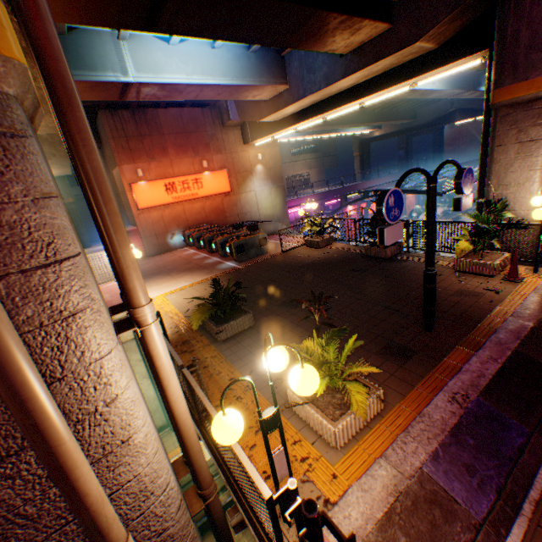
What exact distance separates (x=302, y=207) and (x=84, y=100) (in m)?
22.4

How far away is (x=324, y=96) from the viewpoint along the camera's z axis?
12.9 metres

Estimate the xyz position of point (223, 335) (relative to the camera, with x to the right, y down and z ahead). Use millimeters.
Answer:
(-1192, 1614, 6750)

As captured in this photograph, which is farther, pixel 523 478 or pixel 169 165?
pixel 169 165

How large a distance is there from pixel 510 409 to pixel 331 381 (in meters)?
2.62

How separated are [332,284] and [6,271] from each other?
8.22m

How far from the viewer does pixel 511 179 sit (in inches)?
323

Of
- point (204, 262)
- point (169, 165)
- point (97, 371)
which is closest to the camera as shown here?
point (97, 371)

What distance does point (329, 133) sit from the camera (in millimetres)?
36781

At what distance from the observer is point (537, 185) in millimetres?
7828

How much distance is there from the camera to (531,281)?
7074 millimetres

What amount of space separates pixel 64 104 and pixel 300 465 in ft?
15.1

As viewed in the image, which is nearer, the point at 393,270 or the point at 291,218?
the point at 393,270

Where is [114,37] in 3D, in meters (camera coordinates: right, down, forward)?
(-5.30, -7.92, 9.20)

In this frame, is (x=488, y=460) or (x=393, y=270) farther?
(x=393, y=270)

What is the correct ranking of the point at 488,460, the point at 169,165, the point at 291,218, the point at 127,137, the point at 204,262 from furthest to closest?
the point at 291,218 > the point at 169,165 > the point at 127,137 > the point at 204,262 > the point at 488,460

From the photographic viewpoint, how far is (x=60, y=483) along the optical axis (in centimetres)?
175

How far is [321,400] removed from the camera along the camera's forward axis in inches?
161

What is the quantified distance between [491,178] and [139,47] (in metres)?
12.7

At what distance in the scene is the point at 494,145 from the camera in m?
8.26

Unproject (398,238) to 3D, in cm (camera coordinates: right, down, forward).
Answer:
(213, -55, 453)

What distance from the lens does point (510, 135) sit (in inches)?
312

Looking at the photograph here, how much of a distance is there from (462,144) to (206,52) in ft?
156
